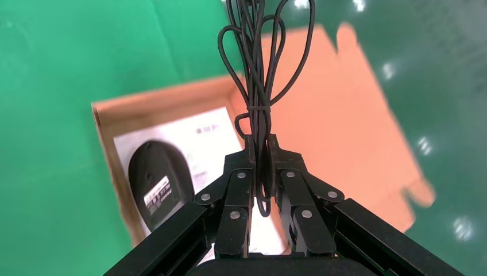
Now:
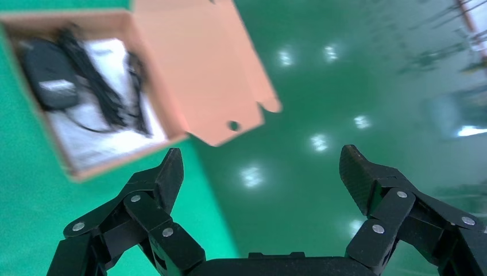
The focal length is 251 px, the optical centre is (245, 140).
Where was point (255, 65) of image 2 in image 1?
[394, 134]
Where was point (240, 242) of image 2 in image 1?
out of view
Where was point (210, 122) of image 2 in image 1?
hidden
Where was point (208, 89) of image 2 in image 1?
[345, 178]
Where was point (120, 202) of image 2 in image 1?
on the gripper
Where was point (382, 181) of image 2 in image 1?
on the gripper
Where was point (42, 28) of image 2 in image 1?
[143, 109]
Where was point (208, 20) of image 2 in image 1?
[337, 77]
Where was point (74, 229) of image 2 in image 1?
on the gripper
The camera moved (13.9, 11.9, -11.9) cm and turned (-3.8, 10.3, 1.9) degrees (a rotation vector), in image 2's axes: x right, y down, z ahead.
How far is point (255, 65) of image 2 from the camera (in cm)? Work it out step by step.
In image 1: (394, 134)
Lens distortion: small
Corrected for the turn = (394, 134) rotated by (3.8, -10.3, -1.9) degrees = (338, 115)
Parallax in x = 338 - 255 = 83 px
Pixels from centre = 338 - 245 = 93 px
Depth = (focal length * move right - pixels from centre * move ahead) / parallax = (251 * 13.9 - 93 * (-11.9)) / 83 = (3488.9 - (-1106.7)) / 83 = 4595.6 / 83 = 55.4 cm
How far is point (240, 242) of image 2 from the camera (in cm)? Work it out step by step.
In image 1: out of view, so can't triangulate
Depth by eye: about 48.9 cm
